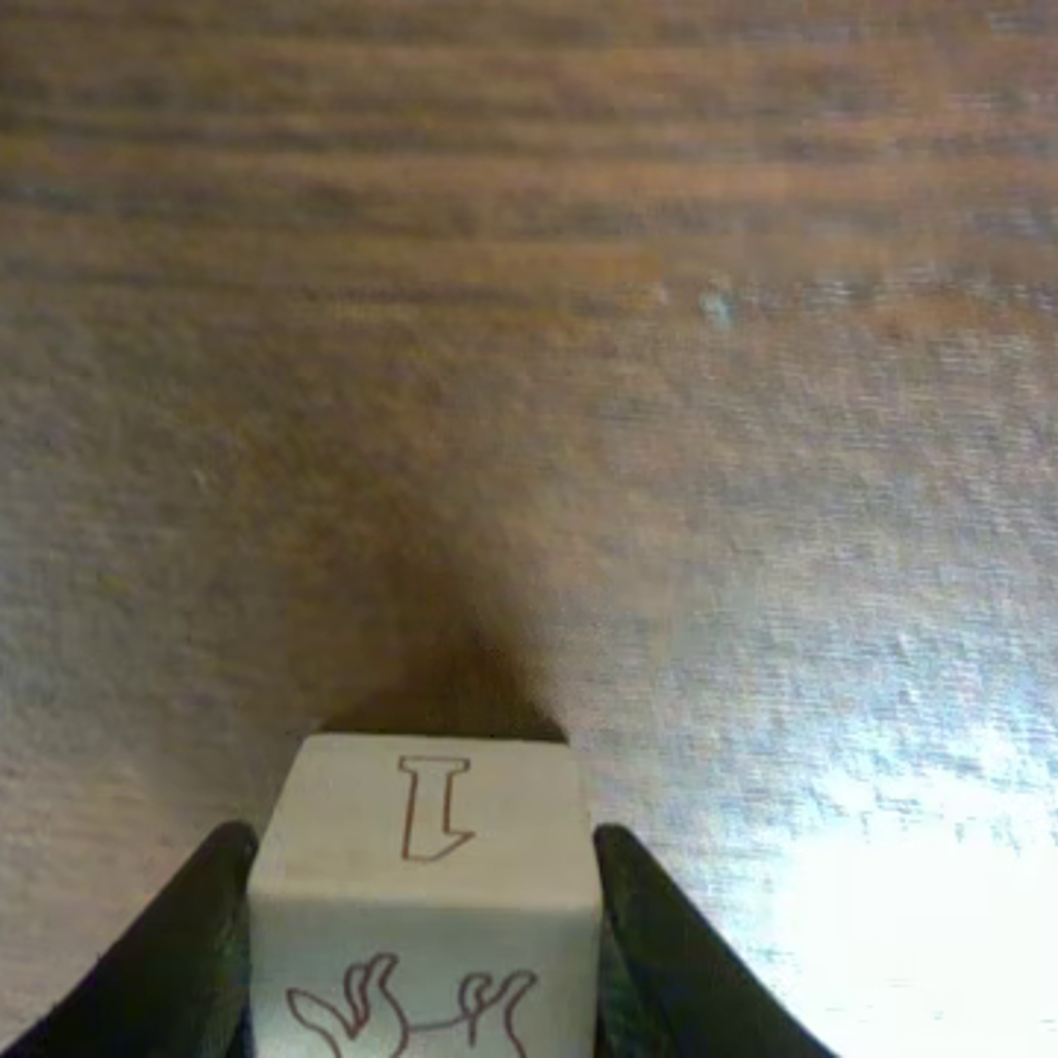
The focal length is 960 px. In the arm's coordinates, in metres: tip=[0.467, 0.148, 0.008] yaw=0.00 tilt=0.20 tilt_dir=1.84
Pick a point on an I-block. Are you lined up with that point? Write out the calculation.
I-block: at (427, 880)
Where the gripper would land: (415, 875)
Error right in the picture ≈ 0.002 m
Error up in the picture ≈ 0.008 m
Picture right, in the arm's axes = (cos(yaw), sin(yaw)) = (cos(0.00), sin(0.00)) = (1.000, 0.000)
Picture up, in the arm's axes = (-sin(yaw), cos(yaw)) = (0.000, 1.000)
Move = error right × picture right + error up × picture up = 0.002 × (1.000, 0.000) + 0.008 × (0.000, 1.000) = (0.002, 0.008) m
Target = tip + move = (0.467, 0.148) + (0.002, 0.008) = (0.469, 0.156) m
Distance to move = √(0.002² + 0.008²) = 0.008 m
Lined up (within 0.02 m)? 0.008 < 0.02, so yes
